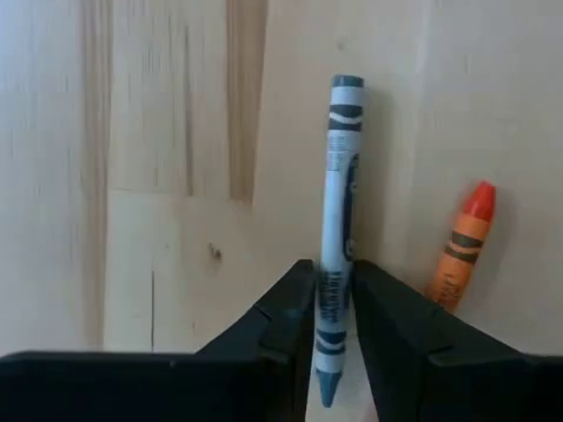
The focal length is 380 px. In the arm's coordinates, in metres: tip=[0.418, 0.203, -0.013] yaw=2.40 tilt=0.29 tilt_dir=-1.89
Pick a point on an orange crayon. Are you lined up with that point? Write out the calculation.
Orange crayon: pixel (463, 248)
Going straight down, the gripper lands at: (339, 279)
Offset right in the picture ≈ 0.030 m
Offset up in the picture ≈ 0.013 m
Picture right, in the arm's axes = (cos(yaw), sin(yaw)) = (cos(2.40), sin(2.40)) = (-0.737, 0.675)
Picture up, in the arm's axes = (-sin(yaw), cos(yaw)) = (-0.675, -0.737)
Move = offset right · picture right + offset up · picture up = 0.030 · (-0.737, 0.675) + 0.013 · (-0.675, -0.737) = (-0.031, 0.011) m
Goal = tip + move = (0.418, 0.203) + (-0.031, 0.011) = (0.387, 0.214) m
Distance to move = √((-0.031)² + 0.011²) = 0.033 m
Lined up (within 0.02 m)? 0.033 ≥ 0.02, so no
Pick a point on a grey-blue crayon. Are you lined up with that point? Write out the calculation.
Grey-blue crayon: pixel (336, 199)
Going straight down, the gripper lands at: (339, 279)
Offset right in the picture ≈ 0.000 m
Offset up in the picture ≈ 0.024 m
Picture right, in the arm's axes = (cos(yaw), sin(yaw)) = (cos(2.40), sin(2.40)) = (-0.737, 0.675)
Picture up, in the arm's axes = (-sin(yaw), cos(yaw)) = (-0.675, -0.737)
Move = offset right · picture right + offset up · picture up = 0.000 · (-0.737, 0.675) + 0.024 · (-0.675, -0.737) = (-0.016, -0.018) m
Goal = tip + move = (0.418, 0.203) + (-0.016, -0.018) = (0.402, 0.185) m
Distance to move = √((-0.016)² + (-0.018)²) = 0.024 m
Lined up (within 0.02 m)? 0.024 ≥ 0.02, so no
